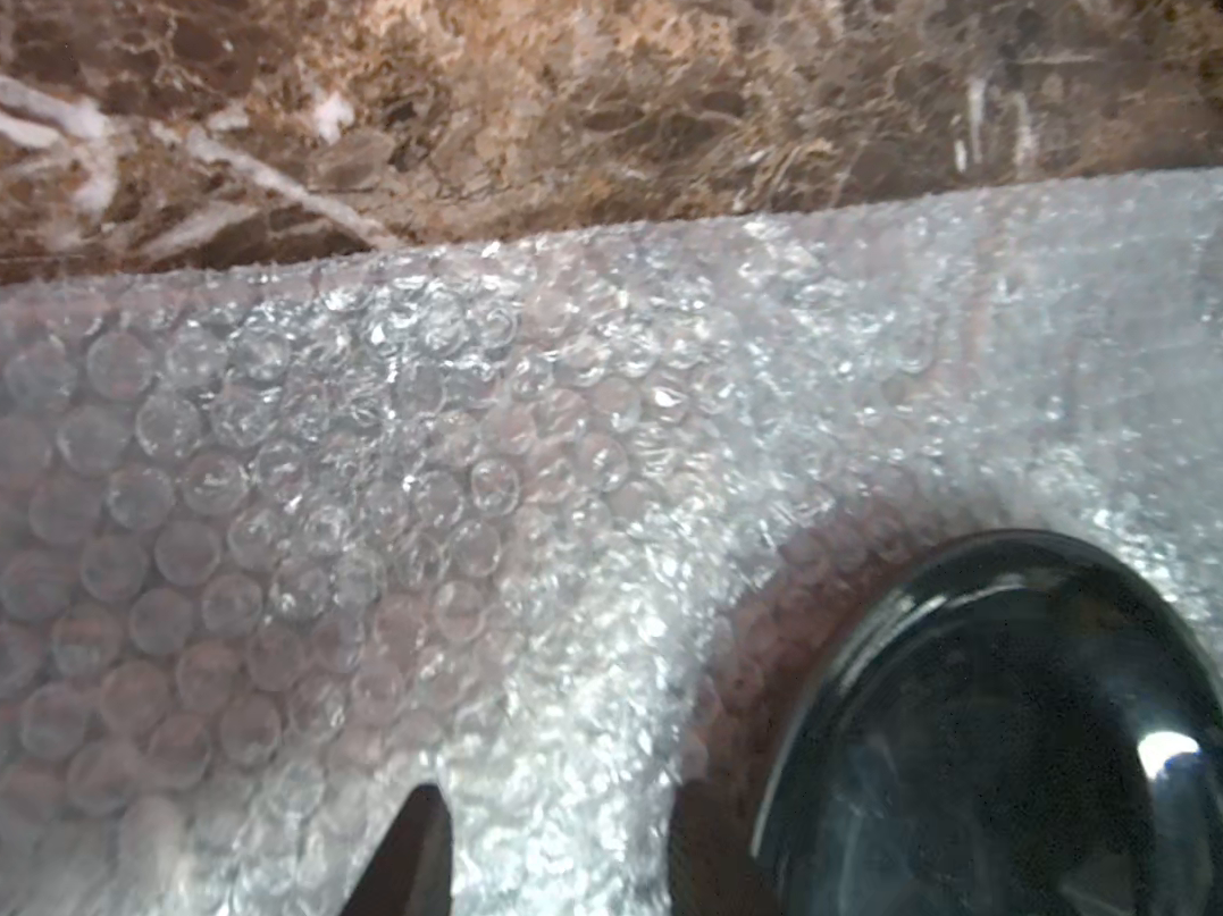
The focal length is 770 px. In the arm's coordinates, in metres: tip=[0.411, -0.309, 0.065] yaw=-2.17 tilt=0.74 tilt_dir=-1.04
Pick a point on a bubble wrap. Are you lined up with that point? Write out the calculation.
Bubble wrap: pixel (319, 535)
Spot straight below the gripper: (460, 732)
Error right in the picture ≈ -0.026 m
Error up in the picture ≈ 0.033 m
Picture right, in the arm's axes = (cos(yaw), sin(yaw)) = (cos(-2.17), sin(-2.17)) = (-0.564, -0.826)
Picture up, in the arm's axes = (-sin(yaw), cos(yaw)) = (0.826, -0.564)
Move = error right × picture right + error up × picture up = -0.026 × (-0.564, -0.826) + 0.033 × (0.826, -0.564) = (0.042, 0.003) m
Target = tip + move = (0.411, -0.309) + (0.042, 0.003) = (0.453, -0.306) m
Length of the move = √(0.042² + 0.003²) = 0.042 m
Lined up (within 0.02 m)? 0.042 ≥ 0.02, so no
